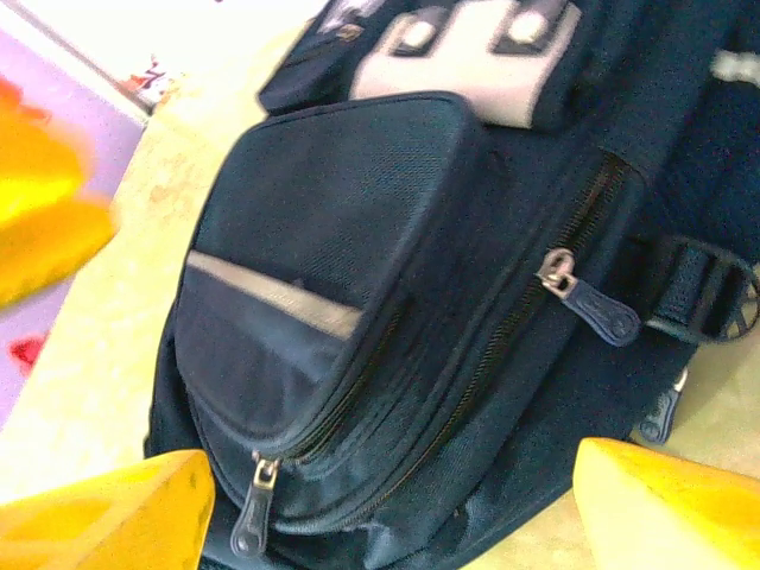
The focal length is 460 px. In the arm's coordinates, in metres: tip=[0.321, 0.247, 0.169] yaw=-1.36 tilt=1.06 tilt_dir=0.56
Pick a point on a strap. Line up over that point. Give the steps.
Strap: pixel (703, 297)
Spot straight below the gripper: (525, 500)
Offset right in the image ~ 0.072 m
Offset up in the image ~ 0.057 m
Image right, in the arm's axes = (cos(yaw), sin(yaw)) = (cos(-1.36), sin(-1.36)) = (0.209, -0.978)
Image up, in the arm's axes = (-sin(yaw), cos(yaw)) = (0.978, 0.209)
Move = offset right * image right + offset up * image up = 0.072 * (0.209, -0.978) + 0.057 * (0.978, 0.209) = (0.071, -0.059) m
Goal = tip + move = (0.321, 0.247) + (0.071, -0.059) = (0.392, 0.188) m
Distance to move = sqrt(0.071**2 + (-0.059)**2) = 0.092 m
Lined up before the move (within 0.02 m)? 0.092 >= 0.02, so no
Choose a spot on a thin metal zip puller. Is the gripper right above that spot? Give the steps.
Thin metal zip puller: pixel (613, 320)
Spot straight below the gripper: (525, 500)
Offset right in the image ~ 0.043 m
Offset up in the image ~ 0.051 m
Image right, in the arm's axes = (cos(yaw), sin(yaw)) = (cos(-1.36), sin(-1.36)) = (0.209, -0.978)
Image up, in the arm's axes = (-sin(yaw), cos(yaw)) = (0.978, 0.209)
Move = offset right * image right + offset up * image up = 0.043 * (0.209, -0.978) + 0.051 * (0.978, 0.209) = (0.059, -0.031) m
Goal = tip + move = (0.321, 0.247) + (0.059, -0.031) = (0.380, 0.216) m
Distance to move = sqrt(0.059**2 + (-0.031)**2) = 0.067 m
Lined up (within 0.02 m)? 0.067 >= 0.02, so no
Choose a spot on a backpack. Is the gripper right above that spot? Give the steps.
Backpack: pixel (463, 258)
Spot straight below the gripper: (525, 500)
Offset right in the image ~ 0.005 m (measured parallel to the ground, though from here the point appears left of the landing spot)
Offset up in the image ~ 0.072 m
Image right, in the arm's axes = (cos(yaw), sin(yaw)) = (cos(-1.36), sin(-1.36)) = (0.209, -0.978)
Image up, in the arm's axes = (-sin(yaw), cos(yaw)) = (0.978, 0.209)
Move = offset right * image right + offset up * image up = 0.005 * (0.209, -0.978) + 0.072 * (0.978, 0.209) = (0.071, 0.010) m
Goal = tip + move = (0.321, 0.247) + (0.071, 0.010) = (0.392, 0.257) m
Distance to move = sqrt(0.071**2 + 0.010**2) = 0.072 m
Lined up (within 0.02 m)? 0.072 >= 0.02, so no
